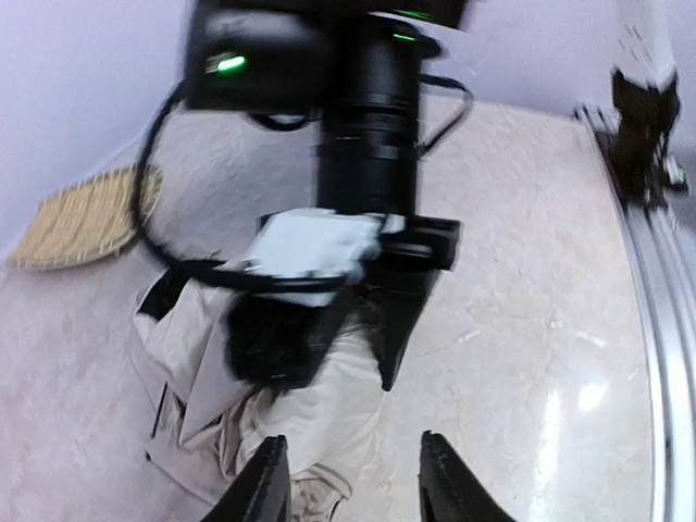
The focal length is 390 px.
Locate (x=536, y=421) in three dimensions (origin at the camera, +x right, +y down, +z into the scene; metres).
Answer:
(0.119, 0.102, 0.210)

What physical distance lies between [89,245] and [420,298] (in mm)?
361

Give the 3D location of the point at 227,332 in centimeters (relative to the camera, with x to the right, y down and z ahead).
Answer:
(-4.3, 2.5, 12.9)

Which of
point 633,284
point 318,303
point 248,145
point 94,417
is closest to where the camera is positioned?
point 318,303

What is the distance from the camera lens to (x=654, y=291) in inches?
10.63

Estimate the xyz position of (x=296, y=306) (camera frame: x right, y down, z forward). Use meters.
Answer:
(-0.017, 0.015, 0.127)

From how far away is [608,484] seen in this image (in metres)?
0.171

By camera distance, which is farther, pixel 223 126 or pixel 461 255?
pixel 223 126

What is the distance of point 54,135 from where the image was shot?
43.0 centimetres

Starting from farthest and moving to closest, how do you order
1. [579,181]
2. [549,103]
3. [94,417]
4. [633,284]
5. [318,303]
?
[549,103]
[579,181]
[633,284]
[94,417]
[318,303]

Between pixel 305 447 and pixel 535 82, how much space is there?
2.247ft

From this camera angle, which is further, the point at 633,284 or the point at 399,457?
the point at 633,284

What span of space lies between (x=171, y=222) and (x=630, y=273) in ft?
1.523

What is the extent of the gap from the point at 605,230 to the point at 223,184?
0.424m

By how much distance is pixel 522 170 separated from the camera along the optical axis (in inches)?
16.33

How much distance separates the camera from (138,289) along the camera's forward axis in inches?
12.40

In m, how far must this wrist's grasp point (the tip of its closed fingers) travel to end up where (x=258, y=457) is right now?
0.027

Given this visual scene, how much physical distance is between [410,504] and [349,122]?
0.207m

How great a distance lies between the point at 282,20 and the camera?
5.52 inches

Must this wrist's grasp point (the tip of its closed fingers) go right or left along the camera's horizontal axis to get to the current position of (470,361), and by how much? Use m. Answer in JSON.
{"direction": "right", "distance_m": 0.082}

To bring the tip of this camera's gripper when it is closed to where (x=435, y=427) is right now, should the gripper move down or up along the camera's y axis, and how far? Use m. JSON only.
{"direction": "down", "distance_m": 0.051}

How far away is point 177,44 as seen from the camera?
61.5cm

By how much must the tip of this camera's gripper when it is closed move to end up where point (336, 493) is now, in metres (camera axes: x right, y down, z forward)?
(-0.008, 0.071, 0.082)

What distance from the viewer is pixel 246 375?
125 mm

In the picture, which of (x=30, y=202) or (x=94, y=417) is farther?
(x=30, y=202)

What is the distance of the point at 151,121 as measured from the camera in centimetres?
61.5

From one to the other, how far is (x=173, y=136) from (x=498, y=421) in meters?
0.589
